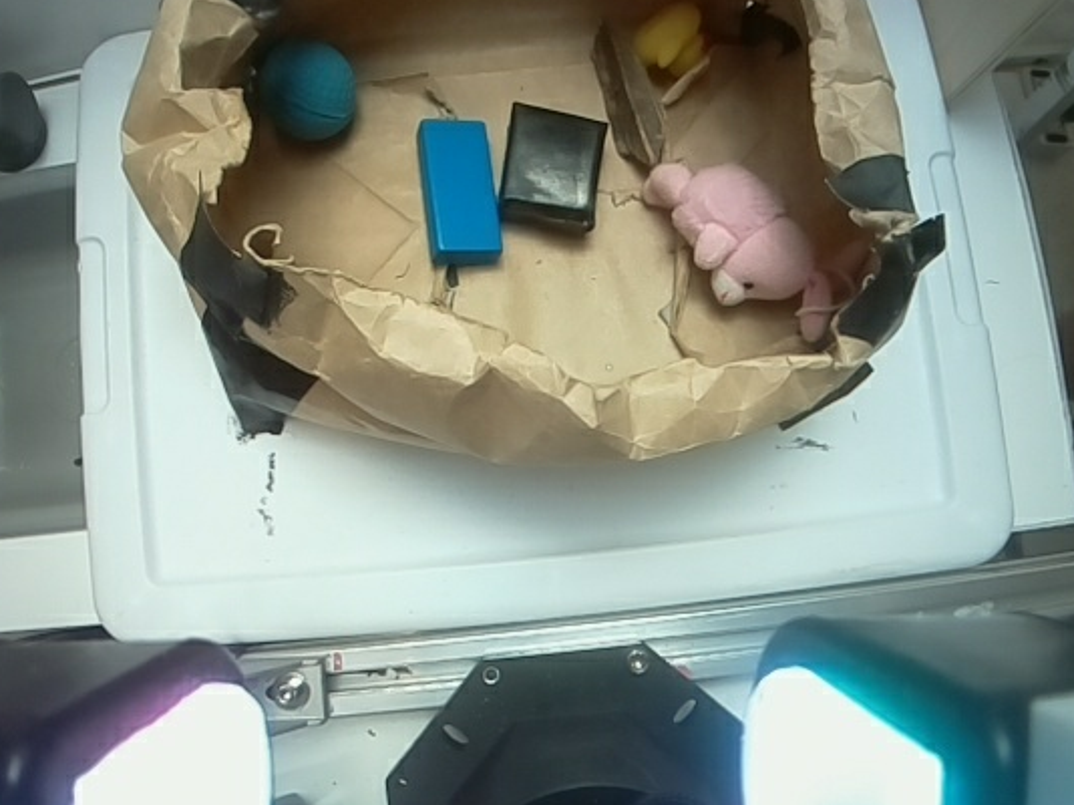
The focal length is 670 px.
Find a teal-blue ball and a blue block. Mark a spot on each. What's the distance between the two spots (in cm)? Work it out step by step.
Teal-blue ball: pixel (304, 79), depth ≈ 27.8 cm
Blue block: pixel (461, 204), depth ≈ 28.8 cm
Difference across the image ≈ 8.5 cm
Depth difference = 28.8 - 27.8 = 1.0 cm
Total distance = √(difference across the image² + depth difference²) = √(8.5² + 1.0²) = 8.6 cm
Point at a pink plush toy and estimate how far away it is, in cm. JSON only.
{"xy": [755, 250], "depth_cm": 26.8}
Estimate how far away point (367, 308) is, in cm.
19.4
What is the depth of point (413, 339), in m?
0.194
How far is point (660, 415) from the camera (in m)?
0.201
